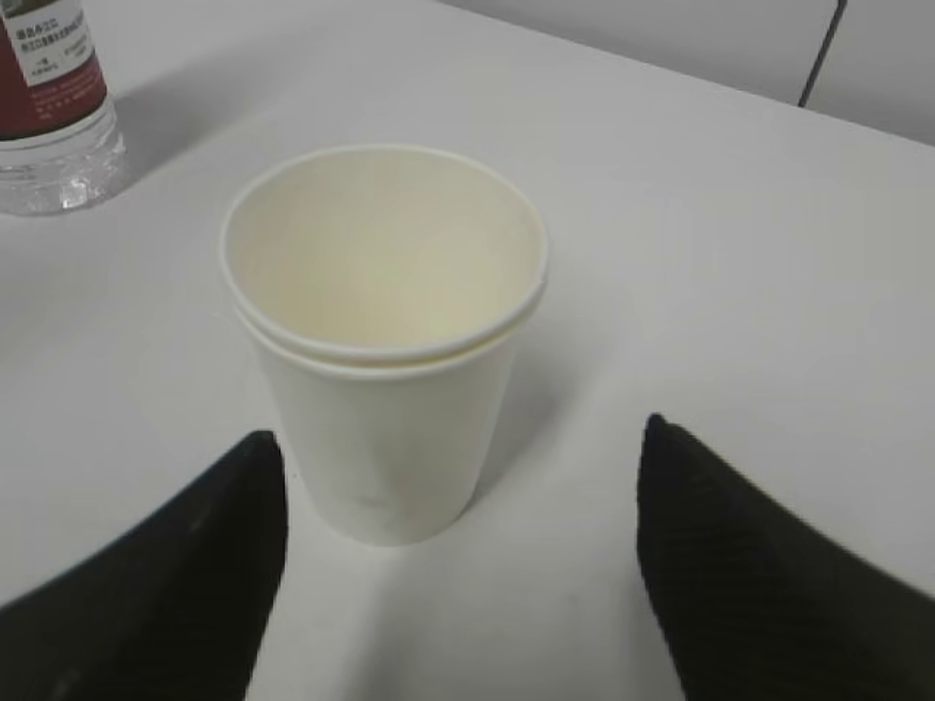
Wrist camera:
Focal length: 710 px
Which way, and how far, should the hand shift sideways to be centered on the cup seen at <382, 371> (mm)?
left by 15

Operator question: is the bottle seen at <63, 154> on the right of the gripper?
No

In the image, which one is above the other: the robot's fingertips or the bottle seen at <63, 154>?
The bottle seen at <63, 154>

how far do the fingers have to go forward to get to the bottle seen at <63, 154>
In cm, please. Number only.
18.4

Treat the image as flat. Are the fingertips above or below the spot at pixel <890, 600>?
Above

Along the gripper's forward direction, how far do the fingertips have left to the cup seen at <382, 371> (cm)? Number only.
1.7

